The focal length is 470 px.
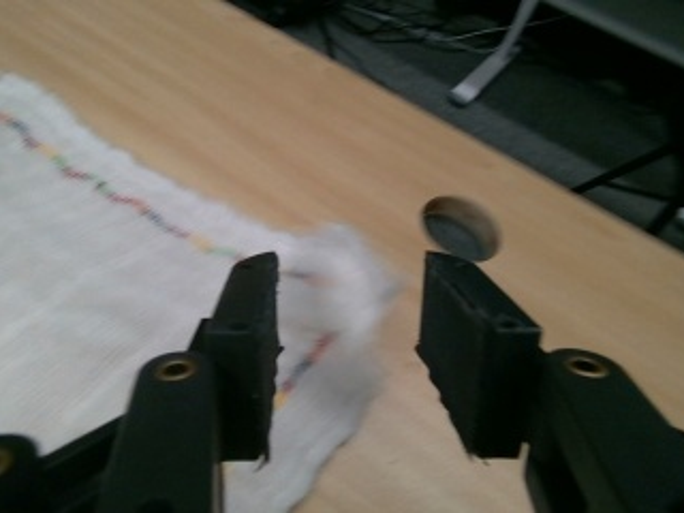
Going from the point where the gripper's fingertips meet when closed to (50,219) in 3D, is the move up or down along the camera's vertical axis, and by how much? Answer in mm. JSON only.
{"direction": "up", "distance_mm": 24}

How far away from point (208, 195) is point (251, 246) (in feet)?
0.131

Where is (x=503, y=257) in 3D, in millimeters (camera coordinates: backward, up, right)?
(-277, -1, 93)

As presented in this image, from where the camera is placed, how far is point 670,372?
258mm

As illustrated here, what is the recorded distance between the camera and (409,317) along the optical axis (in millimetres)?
236

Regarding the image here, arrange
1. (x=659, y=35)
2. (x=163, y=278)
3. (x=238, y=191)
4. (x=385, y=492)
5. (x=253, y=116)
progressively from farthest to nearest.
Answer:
(x=659, y=35)
(x=253, y=116)
(x=238, y=191)
(x=163, y=278)
(x=385, y=492)

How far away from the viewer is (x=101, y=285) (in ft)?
0.664

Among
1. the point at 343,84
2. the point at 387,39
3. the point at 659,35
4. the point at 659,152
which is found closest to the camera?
the point at 343,84

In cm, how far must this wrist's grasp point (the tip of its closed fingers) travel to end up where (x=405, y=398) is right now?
11.6

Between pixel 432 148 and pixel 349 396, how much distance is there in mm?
187

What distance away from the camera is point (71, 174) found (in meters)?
0.233

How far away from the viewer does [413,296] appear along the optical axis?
24.4 centimetres

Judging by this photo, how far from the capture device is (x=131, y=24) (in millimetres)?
318

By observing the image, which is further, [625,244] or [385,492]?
[625,244]

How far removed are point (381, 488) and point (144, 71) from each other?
27.8 centimetres

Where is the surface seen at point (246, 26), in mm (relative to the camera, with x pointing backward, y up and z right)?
(-351, 176, -73)

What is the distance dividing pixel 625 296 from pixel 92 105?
0.333m

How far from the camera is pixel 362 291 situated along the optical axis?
23.8 cm

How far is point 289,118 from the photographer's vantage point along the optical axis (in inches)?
11.84

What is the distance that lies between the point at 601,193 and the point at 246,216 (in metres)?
1.490

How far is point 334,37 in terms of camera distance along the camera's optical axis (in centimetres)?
163.6

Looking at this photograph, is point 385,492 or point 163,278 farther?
point 163,278

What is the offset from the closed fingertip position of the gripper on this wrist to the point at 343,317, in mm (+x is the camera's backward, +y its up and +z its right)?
(-113, -23, -1)

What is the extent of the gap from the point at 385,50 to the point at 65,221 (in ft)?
5.388

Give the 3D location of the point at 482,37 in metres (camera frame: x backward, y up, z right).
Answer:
(-1.820, 0.844, 0.536)

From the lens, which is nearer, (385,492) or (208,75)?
(385,492)

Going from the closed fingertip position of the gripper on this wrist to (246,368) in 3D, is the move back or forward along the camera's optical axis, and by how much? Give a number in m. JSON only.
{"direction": "back", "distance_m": 0.043}
